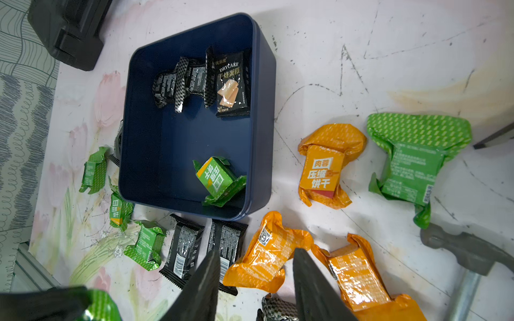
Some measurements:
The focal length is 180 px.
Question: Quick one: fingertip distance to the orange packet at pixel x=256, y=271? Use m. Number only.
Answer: 0.100

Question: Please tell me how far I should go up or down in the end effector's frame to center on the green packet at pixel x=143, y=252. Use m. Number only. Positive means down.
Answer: +0.142

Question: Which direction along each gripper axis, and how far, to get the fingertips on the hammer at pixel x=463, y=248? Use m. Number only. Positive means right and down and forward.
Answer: (+0.151, +0.025, +0.028)

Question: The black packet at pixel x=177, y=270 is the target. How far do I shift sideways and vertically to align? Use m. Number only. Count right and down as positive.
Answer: (-0.099, +0.135)

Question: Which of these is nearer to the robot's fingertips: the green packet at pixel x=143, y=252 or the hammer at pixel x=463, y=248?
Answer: hammer

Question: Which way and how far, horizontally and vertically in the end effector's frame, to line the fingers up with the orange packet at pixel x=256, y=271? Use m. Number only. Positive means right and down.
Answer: (+0.001, +0.086)

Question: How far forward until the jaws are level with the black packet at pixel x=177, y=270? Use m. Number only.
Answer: 0.083

